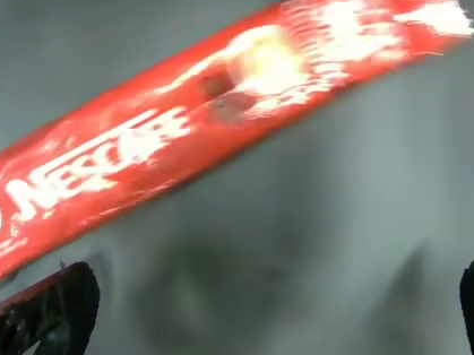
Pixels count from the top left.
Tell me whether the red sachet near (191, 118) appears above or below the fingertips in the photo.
In the photo, the red sachet near (191, 118) is above the fingertips.
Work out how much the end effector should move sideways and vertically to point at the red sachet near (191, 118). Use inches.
Correction is 0.9 inches left and 1.5 inches up.
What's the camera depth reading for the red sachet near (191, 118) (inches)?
Maybe 3.6 inches.
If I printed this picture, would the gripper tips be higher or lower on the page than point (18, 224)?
The gripper tips are lower in the picture.
